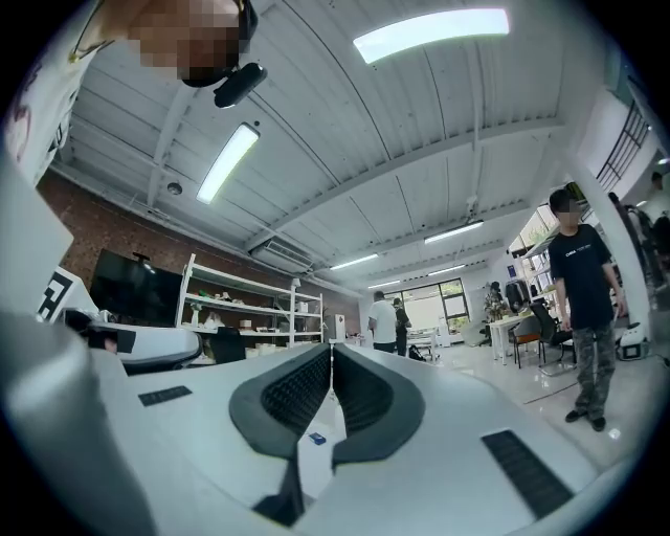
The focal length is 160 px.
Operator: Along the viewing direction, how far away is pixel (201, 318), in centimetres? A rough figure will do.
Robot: 221
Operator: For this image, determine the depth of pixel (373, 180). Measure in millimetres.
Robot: 1813
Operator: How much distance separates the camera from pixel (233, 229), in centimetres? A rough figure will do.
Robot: 287
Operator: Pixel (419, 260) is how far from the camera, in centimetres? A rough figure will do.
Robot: 463
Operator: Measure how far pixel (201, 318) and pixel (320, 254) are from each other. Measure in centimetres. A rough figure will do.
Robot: 304
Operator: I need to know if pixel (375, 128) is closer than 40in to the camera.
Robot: No.
